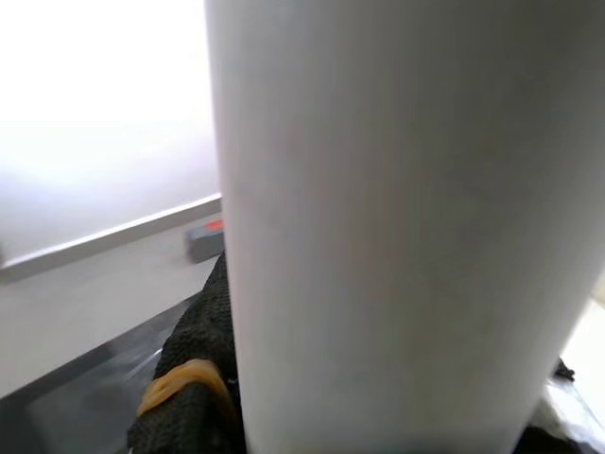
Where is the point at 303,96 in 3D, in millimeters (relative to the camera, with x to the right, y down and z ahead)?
(0, -14, 43)

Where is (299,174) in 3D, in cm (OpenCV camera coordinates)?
(-0.1, -0.6, 4.6)

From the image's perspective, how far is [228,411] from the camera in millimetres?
67

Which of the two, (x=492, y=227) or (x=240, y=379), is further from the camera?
(x=240, y=379)

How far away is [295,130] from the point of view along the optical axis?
0.04 m

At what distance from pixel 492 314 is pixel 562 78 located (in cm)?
2.9

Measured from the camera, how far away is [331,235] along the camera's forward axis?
0.05 meters

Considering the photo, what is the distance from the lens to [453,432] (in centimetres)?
6.3

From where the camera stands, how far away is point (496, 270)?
0.157 ft

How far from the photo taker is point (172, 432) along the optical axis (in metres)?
0.06

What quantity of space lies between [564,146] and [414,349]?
1.23 inches

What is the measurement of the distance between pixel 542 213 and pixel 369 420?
0.133ft

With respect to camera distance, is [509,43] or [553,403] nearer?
[509,43]

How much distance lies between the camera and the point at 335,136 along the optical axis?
4.3 cm

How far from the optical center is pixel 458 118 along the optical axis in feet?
0.13

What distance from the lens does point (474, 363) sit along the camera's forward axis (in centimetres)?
5.5

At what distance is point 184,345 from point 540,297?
5.5cm

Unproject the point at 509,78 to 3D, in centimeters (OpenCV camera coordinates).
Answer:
(2.1, -1.5, 3.9)

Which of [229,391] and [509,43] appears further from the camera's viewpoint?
[229,391]

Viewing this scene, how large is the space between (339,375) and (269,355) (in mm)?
12

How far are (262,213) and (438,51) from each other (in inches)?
1.11
